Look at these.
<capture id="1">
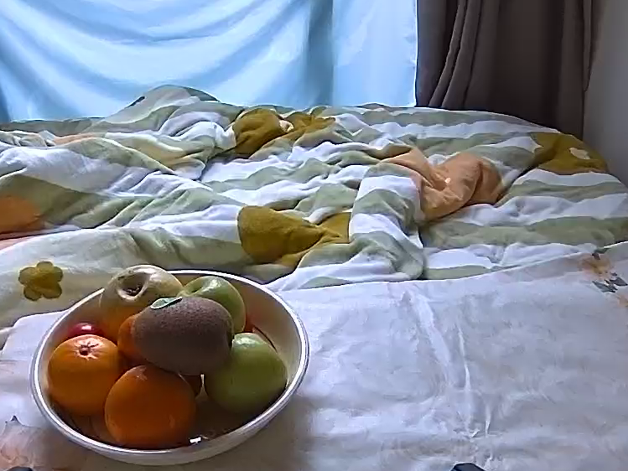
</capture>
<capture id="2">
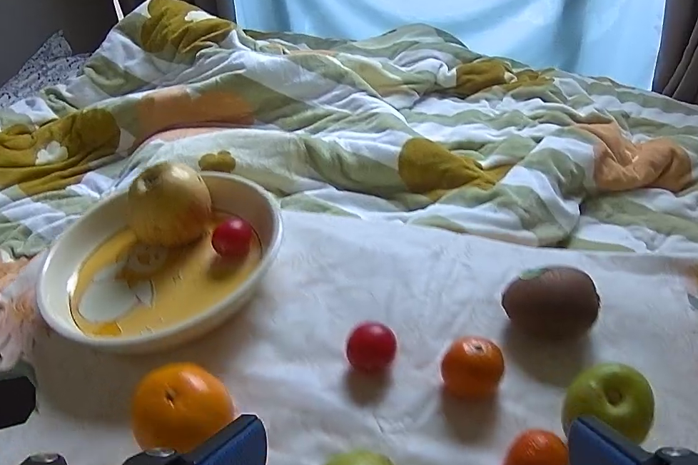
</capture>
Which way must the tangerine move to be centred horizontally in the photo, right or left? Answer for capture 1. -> right
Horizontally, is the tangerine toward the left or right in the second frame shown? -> left
